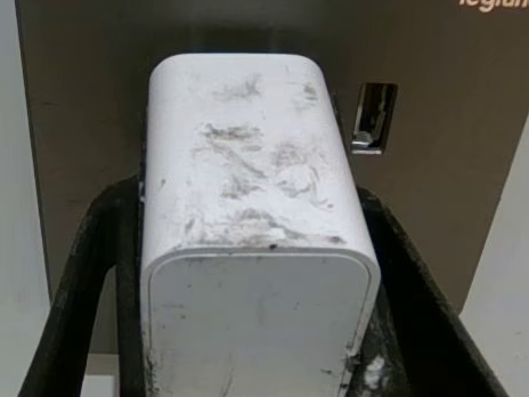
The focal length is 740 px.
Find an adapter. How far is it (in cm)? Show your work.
Location: (253, 274)
Endpoints: (141, 289), (377, 289)
Span in the image = 377 − 141 = 236 px
Real span ≈ 3.0 cm
Depth = focal length × real span ÷ span in the image = 740 × 3.0 ÷ 236 = 9.4 cm
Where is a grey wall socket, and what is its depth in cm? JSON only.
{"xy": [471, 81], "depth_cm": 12.9}
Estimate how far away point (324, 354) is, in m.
0.101
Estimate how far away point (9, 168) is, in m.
0.155
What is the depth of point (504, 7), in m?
0.121
